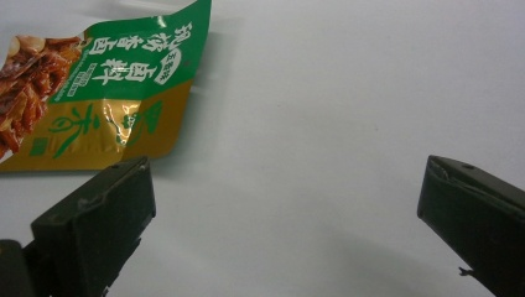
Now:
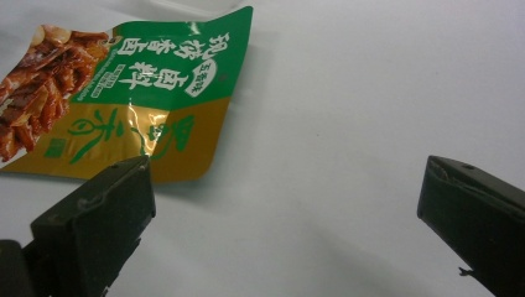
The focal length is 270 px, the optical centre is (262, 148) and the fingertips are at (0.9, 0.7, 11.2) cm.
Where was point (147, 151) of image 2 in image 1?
[123, 138]
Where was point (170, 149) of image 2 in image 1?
[142, 133]
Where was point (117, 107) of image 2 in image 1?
[92, 102]
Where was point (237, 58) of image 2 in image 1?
[198, 45]
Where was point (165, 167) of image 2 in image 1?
[139, 149]
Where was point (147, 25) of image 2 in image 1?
[115, 24]
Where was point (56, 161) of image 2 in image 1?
[40, 158]
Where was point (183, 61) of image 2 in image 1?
[151, 54]
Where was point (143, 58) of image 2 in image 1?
[113, 55]
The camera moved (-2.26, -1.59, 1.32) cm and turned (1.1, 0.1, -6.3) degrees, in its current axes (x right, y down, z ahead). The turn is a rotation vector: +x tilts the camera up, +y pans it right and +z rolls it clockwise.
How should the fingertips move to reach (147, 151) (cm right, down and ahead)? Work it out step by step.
Same point in image 1: (123, 138)
Lens distortion: small
Corrected for the turn = (123, 138) rotated by (-1.1, -0.1, 6.3) degrees = (124, 128)
Disparity in x = 124 − 147 = -23 px
Pixels from centre = 124 − 262 = -138 px
Depth = (focal length × move right − pixels from centre × move ahead) / disparity = (270 × (-2.26) − (-138) × 1.32) / (-23) = (-610.2 − (-182.16)) / (-23) = -428.04 / (-23) = 18.6 cm
Right of the camera = (x − centre x) × depth / focal length = (147 − 262) × 18.6 / 270 = -7.9 cm
Down from the camera = (y − centre y) × depth / focal length = (151 − 148) × 18.6 / 270 = 0.2 cm
Offset = (right, down, depth) − fingertips = (-7.9, 0.2, 18.6) − (0.9, 0.7, 11.2) = (-8.8, -0.5, 7.4) cm
Between the fingers? no
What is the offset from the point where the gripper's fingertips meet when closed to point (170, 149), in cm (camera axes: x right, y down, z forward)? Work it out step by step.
Same point in image 1: (142, 133)
Lens distortion: small
Corrected for the turn = (142, 133) rotated by (-1.1, -0.1, 6.3) degrees = (144, 125)
Disparity in x = 144 − 170 = -26 px
Pixels from centre = 144 − 262 = -118 px
Depth = (focal length × move right − pixels from centre × move ahead) / disparity = (270 × (-2.26) − (-118) × 1.32) / (-26) = (-610.2 − (-155.76)) / (-26) = -454.44 / (-26) = 17.5 cm
Right of the camera = (x − centre x) × depth / focal length = (170 − 262) × 17.5 / 270 = -6.0 cm
Down from the camera = (y − centre y) × depth / focal length = (149 − 148) × 17.5 / 270 = 0.1 cm
Offset = (right, down, depth) − fingertips = (-6.0, 0.1, 17.5) − (0.9, 0.7, 11.2) = (-6.9, -0.6, 6.3) cm
Between the fingers? no
